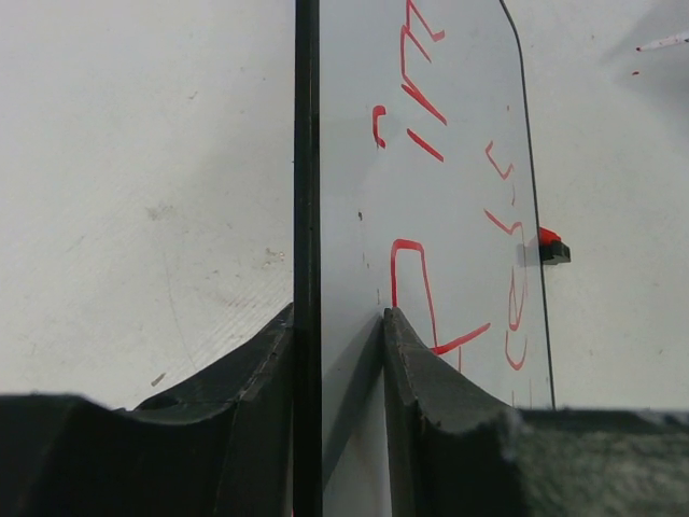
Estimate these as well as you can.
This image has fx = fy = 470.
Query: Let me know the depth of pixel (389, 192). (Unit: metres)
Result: Approximately 0.164 metres.
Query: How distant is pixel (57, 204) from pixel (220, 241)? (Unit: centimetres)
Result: That's roughly 12.9 centimetres.
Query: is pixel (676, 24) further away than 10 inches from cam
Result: Yes
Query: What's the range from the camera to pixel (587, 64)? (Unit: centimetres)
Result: About 43.1 centimetres.
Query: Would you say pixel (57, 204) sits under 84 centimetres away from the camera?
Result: Yes
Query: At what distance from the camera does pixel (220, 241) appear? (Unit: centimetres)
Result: Approximately 37.2 centimetres.
